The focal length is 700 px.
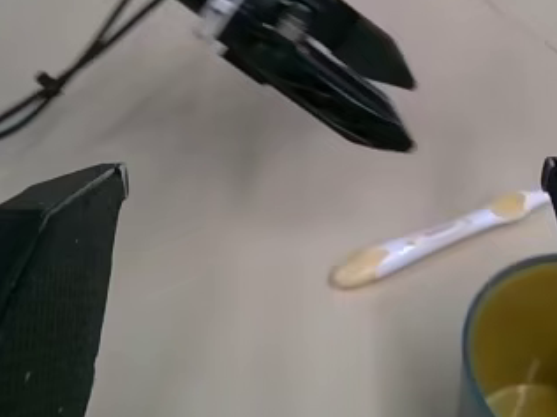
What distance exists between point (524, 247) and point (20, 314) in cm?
32.5

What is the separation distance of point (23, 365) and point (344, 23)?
0.283 m

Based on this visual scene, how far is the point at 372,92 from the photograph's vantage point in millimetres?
299

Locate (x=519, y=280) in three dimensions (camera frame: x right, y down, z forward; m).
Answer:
(0.083, 0.025, 0.241)

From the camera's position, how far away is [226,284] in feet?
1.192

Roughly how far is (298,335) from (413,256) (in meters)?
0.068

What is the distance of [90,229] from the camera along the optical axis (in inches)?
3.50

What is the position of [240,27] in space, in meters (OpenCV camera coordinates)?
(-0.016, -0.078, 0.292)

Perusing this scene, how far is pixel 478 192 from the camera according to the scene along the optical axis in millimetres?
381

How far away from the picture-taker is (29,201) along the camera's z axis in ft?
0.280

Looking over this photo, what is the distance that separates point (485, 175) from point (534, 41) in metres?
0.141

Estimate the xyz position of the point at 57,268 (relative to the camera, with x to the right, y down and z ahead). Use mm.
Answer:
(-24, 6, 77)

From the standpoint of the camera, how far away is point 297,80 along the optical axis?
0.961 ft

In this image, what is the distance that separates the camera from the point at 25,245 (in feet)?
0.241

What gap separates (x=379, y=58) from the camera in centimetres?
34.7

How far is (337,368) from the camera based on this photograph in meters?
0.326
